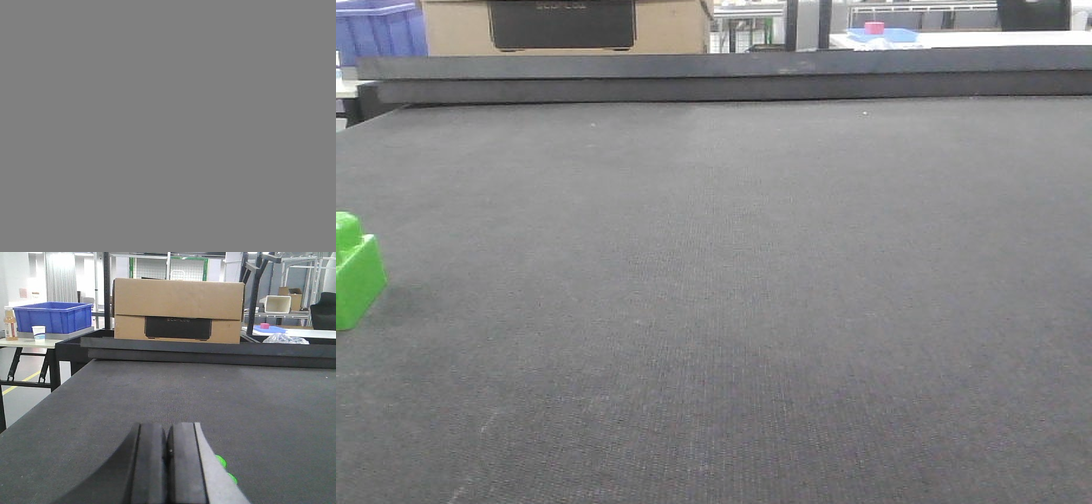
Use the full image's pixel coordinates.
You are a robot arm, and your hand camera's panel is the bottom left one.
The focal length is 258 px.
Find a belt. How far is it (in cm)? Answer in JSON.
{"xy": [210, 394], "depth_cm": 65.4}
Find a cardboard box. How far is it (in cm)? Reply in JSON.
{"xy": [179, 310], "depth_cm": 91.4}
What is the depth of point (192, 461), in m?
0.086
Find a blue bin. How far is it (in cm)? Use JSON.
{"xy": [51, 316], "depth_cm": 145.5}
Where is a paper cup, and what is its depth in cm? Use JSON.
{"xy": [38, 331], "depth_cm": 138.0}
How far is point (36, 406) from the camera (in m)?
0.567
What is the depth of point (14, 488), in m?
0.327
